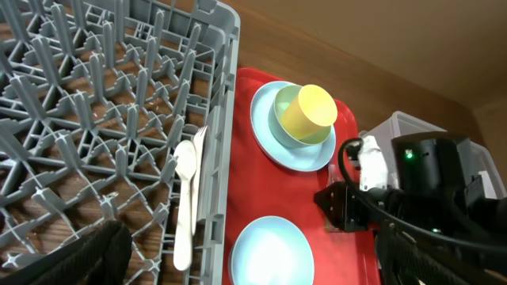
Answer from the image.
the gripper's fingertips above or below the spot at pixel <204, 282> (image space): above
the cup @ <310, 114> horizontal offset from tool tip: right: 89mm
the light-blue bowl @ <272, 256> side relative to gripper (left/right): right
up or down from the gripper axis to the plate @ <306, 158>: down
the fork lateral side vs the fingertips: left
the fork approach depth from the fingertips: 251mm
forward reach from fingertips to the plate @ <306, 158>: 340mm
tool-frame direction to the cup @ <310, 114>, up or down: down
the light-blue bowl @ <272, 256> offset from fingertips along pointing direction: 184mm
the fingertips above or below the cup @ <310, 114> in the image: below
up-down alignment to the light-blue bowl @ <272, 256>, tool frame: down: 231mm
